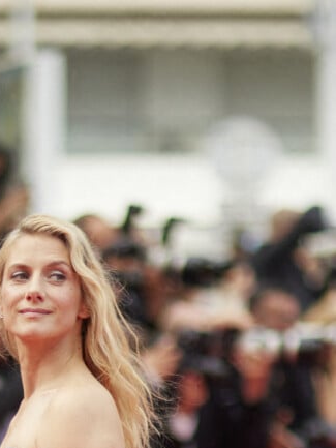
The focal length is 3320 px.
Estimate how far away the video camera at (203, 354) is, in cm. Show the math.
Edge pixels: (177, 338), (234, 338)
Actual size ≈ 24.6 cm
Size in pixels = 234 − 177 = 57 px
Distance from the camera = focal length × actual size ÷ size in pixels = 3320 × 24.6 ÷ 57 = 1432.8 cm
